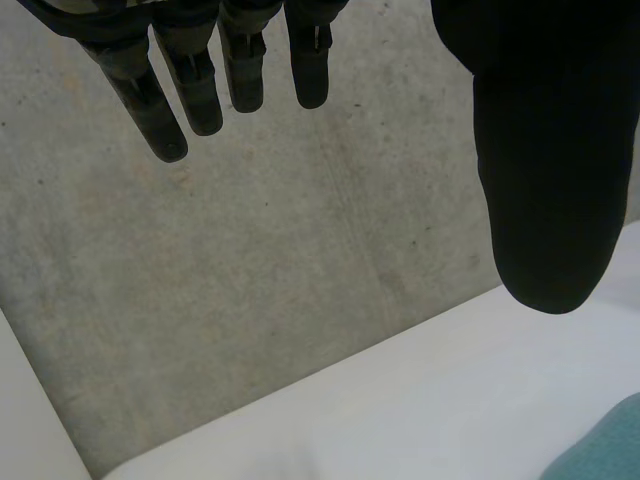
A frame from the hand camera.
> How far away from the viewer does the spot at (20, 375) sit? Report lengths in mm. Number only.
563
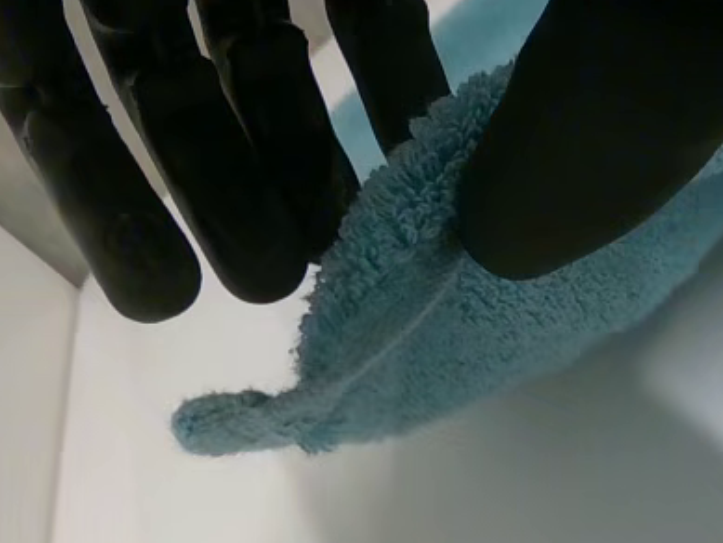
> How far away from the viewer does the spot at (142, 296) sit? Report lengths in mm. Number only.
112
